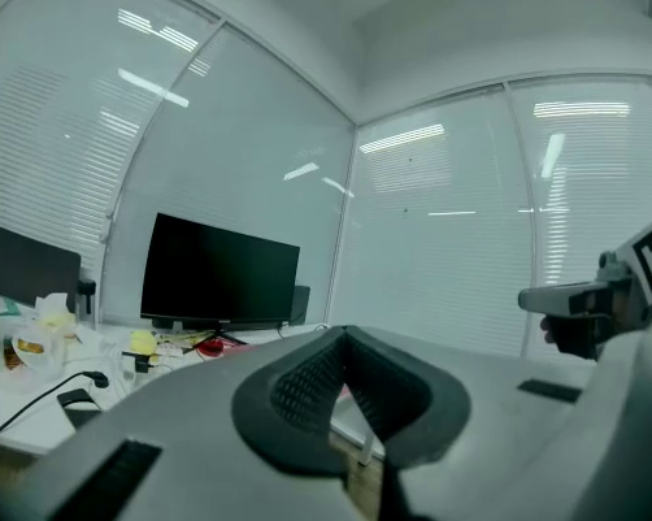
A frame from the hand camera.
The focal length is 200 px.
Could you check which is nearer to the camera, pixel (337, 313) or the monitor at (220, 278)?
The monitor at (220, 278)
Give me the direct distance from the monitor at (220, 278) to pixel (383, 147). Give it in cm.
Approximately 130.1 cm
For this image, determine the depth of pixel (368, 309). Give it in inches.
Approximately 46.3 in
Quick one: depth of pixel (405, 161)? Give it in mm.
Approximately 1089 mm
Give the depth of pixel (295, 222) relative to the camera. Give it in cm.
Approximately 113.5 cm
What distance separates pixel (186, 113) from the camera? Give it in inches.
Approximately 24.9 in
